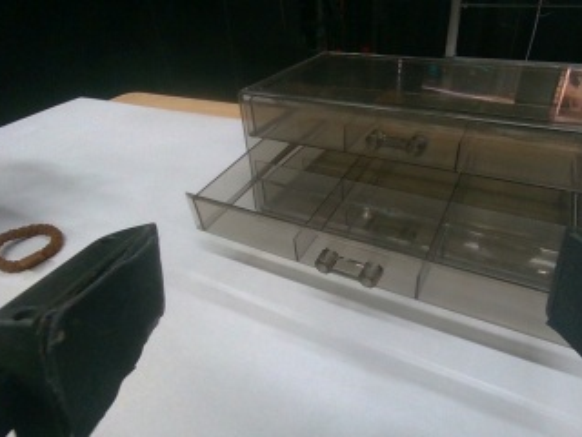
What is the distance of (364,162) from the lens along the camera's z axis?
0.255 meters

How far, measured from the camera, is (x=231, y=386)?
0.209 meters

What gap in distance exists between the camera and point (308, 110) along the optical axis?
0.846ft

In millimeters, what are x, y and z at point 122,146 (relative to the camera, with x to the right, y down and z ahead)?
(-199, -85, 480)

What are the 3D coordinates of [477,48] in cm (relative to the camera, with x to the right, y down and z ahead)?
(83.2, -76.0, 170.7)

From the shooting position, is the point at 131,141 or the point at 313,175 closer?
the point at 313,175

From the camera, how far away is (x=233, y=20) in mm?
1425

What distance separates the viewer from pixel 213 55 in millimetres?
1478

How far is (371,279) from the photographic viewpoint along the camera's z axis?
7.74 inches

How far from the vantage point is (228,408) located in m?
0.199

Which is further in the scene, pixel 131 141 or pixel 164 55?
pixel 164 55

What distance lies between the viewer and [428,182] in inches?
9.49

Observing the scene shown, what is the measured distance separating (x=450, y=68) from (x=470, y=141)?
0.441 feet

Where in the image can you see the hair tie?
(24, 246)

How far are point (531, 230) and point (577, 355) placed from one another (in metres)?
0.071

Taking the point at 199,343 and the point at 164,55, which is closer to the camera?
the point at 199,343

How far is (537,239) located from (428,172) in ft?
0.245

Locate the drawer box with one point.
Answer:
(439, 117)

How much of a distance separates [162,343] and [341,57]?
0.278 metres
